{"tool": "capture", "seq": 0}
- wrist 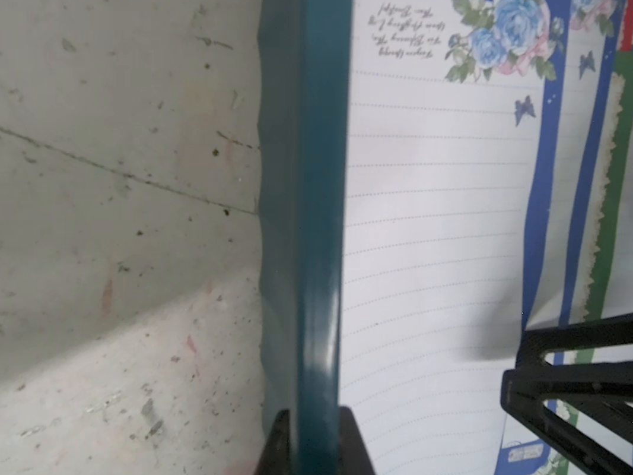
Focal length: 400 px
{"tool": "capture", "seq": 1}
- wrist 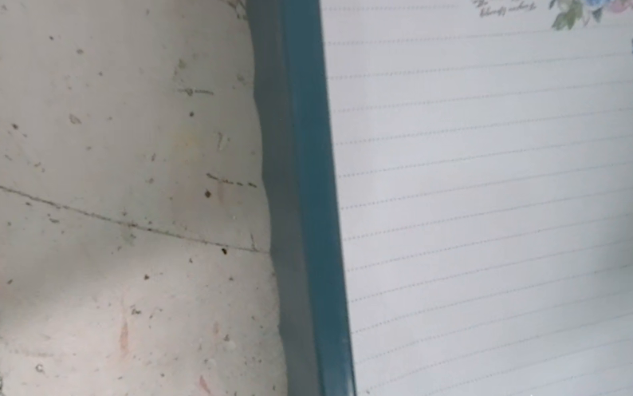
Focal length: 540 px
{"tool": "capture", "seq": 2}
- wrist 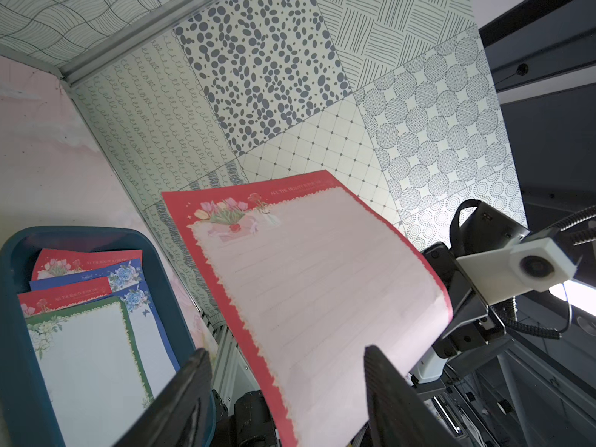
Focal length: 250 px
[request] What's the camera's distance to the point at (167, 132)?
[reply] Close to 64.0 cm.
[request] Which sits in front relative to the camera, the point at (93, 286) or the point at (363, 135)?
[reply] The point at (93, 286) is closer to the camera.
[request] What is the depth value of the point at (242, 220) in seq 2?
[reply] Approximately 19.1 cm.
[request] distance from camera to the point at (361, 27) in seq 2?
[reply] 62.3 cm from the camera.
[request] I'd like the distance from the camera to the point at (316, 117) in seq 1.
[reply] Roughly 10.4 cm.
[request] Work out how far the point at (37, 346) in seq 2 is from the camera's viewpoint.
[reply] I'd estimate 28.3 cm.
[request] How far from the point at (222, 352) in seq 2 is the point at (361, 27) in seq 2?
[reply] Straight line: 86.1 cm.
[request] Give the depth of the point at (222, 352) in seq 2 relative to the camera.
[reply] That's 68.6 cm.
